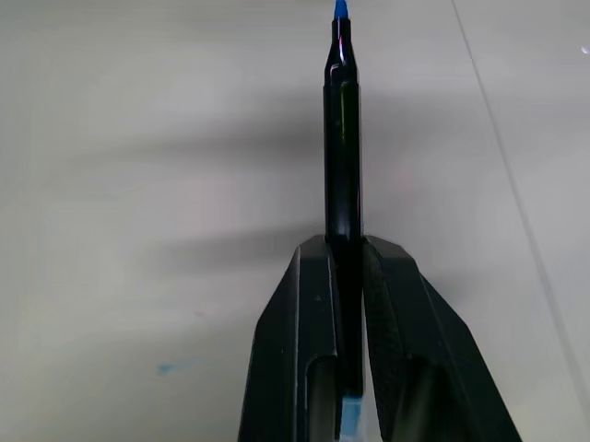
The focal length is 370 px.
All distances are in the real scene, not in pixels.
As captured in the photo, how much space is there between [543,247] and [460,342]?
204 mm

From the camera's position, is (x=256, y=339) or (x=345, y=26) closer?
(x=256, y=339)

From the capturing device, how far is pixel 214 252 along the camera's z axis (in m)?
0.151

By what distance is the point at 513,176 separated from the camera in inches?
8.98

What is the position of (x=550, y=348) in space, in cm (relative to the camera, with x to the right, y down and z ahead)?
(14.7, 7.2, 20.4)

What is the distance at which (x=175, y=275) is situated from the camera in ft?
0.472

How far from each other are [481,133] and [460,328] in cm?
20.0

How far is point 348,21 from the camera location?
0.095m

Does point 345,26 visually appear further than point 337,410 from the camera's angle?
Yes

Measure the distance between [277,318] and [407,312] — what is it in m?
0.023

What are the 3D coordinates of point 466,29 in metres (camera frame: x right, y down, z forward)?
(0.121, -0.131, 0.248)

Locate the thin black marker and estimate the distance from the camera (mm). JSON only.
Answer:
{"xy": [343, 138], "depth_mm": 93}

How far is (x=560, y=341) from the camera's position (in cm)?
20.8

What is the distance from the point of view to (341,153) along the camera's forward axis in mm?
93

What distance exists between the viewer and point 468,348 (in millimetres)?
62

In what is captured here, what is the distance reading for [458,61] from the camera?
236 millimetres

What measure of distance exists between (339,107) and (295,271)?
0.145ft

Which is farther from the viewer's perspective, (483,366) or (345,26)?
(345,26)
